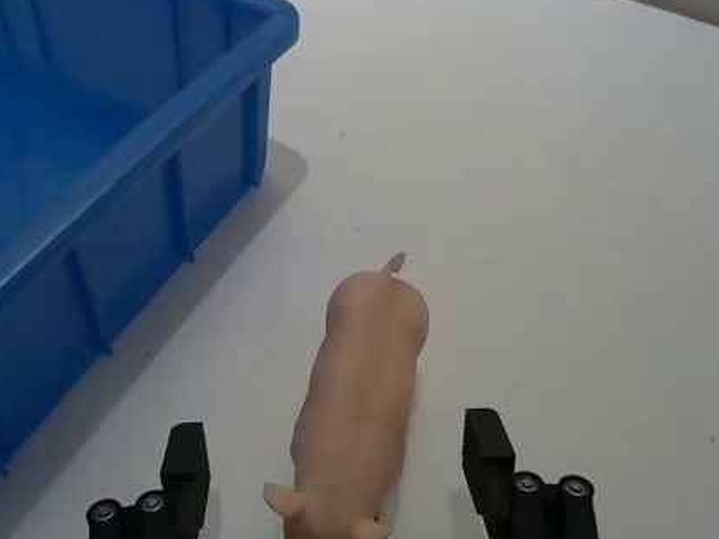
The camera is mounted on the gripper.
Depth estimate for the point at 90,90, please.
11.5 inches
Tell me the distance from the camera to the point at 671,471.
8.5 inches
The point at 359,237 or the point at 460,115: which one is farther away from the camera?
the point at 460,115
